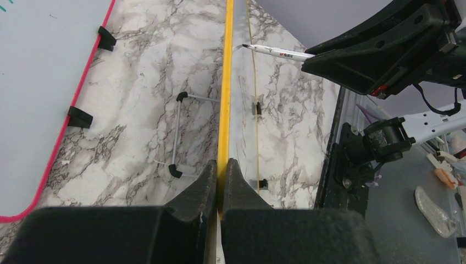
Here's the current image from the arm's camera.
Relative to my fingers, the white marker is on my right.
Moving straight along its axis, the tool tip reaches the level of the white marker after 16.6 centimetres.
